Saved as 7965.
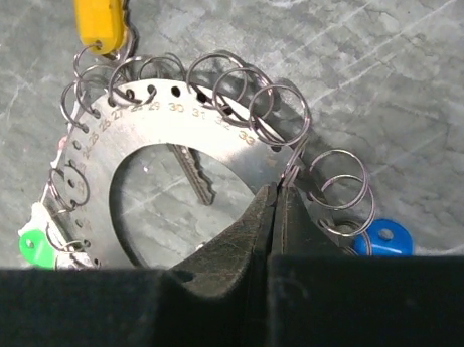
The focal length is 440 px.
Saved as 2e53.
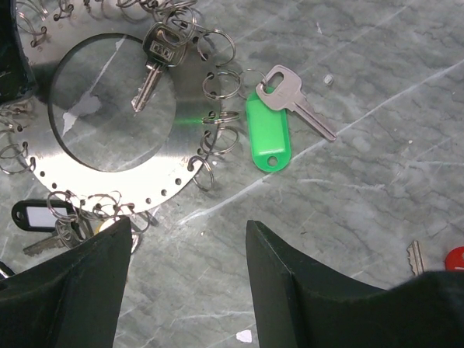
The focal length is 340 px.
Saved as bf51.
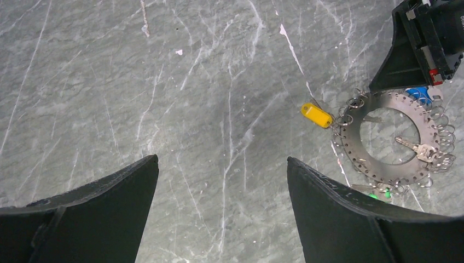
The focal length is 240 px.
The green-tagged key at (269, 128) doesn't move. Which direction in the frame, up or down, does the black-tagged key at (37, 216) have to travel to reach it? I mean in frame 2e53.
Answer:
Up
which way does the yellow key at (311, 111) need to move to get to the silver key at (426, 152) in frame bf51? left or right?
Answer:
Right
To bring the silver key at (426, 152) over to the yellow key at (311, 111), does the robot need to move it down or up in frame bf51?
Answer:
Up
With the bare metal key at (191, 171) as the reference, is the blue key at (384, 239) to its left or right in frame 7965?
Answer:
Right
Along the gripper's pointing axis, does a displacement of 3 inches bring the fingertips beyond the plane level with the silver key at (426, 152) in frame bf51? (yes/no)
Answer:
No
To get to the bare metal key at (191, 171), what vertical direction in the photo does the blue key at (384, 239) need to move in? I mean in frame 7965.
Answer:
Up
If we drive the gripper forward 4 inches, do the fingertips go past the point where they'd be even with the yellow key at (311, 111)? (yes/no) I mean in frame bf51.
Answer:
No
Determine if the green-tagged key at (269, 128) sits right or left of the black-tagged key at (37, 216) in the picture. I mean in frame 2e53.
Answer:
Right
